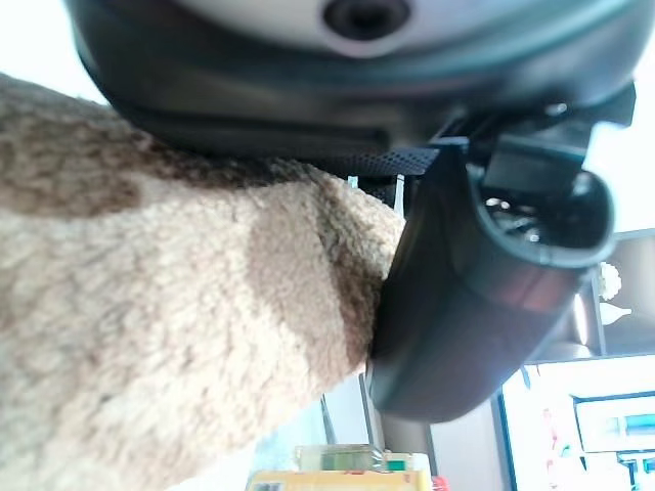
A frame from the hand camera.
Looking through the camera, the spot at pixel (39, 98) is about 5cm away.
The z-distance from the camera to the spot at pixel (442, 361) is 6cm.
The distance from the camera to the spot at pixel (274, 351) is 6cm.
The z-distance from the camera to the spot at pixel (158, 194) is 6cm.
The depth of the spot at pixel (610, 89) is 5cm.
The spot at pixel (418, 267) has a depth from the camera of 6cm.
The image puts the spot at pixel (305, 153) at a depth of 6cm.
